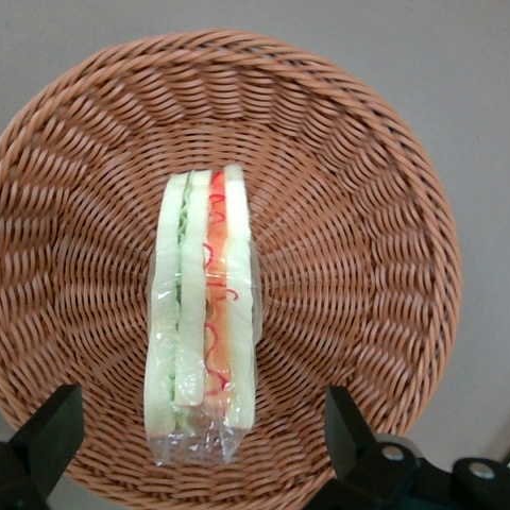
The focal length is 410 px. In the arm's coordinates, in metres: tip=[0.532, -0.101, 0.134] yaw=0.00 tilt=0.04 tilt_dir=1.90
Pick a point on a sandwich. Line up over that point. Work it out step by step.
Sandwich: pixel (202, 318)
Where the gripper would land: (210, 376)
Offset right in the picture ≈ -0.005 m
Offset up in the picture ≈ 0.022 m
Picture right, in the arm's axes = (cos(yaw), sin(yaw)) = (cos(0.00), sin(0.00)) = (1.000, 0.000)
Picture up, in the arm's axes = (-sin(yaw), cos(yaw)) = (0.000, 1.000)
Move = offset right · picture right + offset up · picture up = -0.005 · (1.000, 0.000) + 0.022 · (0.000, 1.000) = (-0.005, 0.022) m
Target = tip + move = (0.532, -0.101) + (-0.005, 0.022) = (0.527, -0.079) m
Distance to move = √((-0.005)² + 0.022²) = 0.023 m
Lined up already (within 0.02 m)? 0.023 ≥ 0.02, so no
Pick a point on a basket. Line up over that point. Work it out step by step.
Basket: pixel (22, 191)
Where the gripper would land: (210, 376)
Offset right in the picture ≈ -0.117 m
Offset up in the picture ≈ 0.084 m
Picture right, in the arm's axes = (cos(yaw), sin(yaw)) = (cos(0.00), sin(0.00)) = (1.000, 0.000)
Picture up, in the arm's axes = (-sin(yaw), cos(yaw)) = (0.000, 1.000)
Move = offset right · picture right + offset up · picture up = -0.117 · (1.000, 0.000) + 0.084 · (0.000, 1.000) = (-0.117, 0.084) m
Target = tip + move = (0.532, -0.101) + (-0.117, 0.084) = (0.415, -0.017) m
Distance to move = √((-0.117)² + 0.084²) = 0.144 m
Lined up already (within 0.02 m)? 0.144 ≥ 0.02, so no
